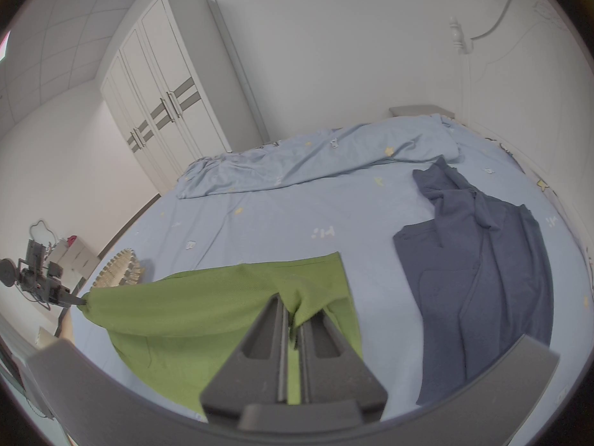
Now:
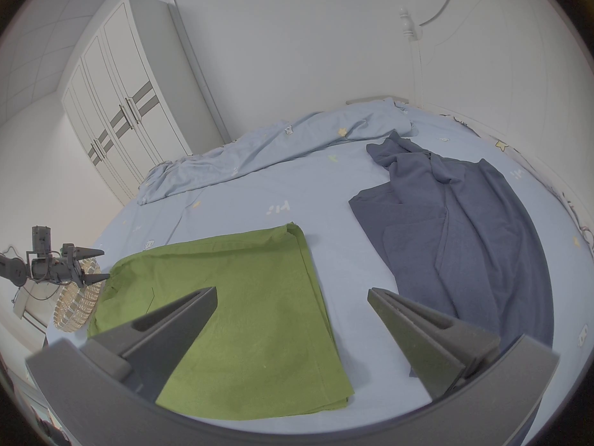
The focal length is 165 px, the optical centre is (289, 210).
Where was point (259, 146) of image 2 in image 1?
[303, 157]
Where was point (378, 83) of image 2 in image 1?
[423, 91]
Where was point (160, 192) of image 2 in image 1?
[200, 189]
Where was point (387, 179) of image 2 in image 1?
[431, 216]
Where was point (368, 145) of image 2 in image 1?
[414, 171]
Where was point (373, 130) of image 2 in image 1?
[420, 153]
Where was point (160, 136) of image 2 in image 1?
[200, 131]
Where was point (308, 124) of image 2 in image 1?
[354, 138]
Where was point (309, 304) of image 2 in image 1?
[347, 334]
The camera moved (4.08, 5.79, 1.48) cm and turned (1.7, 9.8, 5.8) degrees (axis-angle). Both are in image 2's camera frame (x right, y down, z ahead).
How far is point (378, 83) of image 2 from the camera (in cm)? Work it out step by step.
In image 1: (423, 91)
Lens distortion: too large to triangulate
Estimated depth ≈ 107.0 cm
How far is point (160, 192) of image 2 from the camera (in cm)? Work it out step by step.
In image 1: (200, 189)
Lens distortion: too large to triangulate
Estimated depth ≈ 66.5 cm
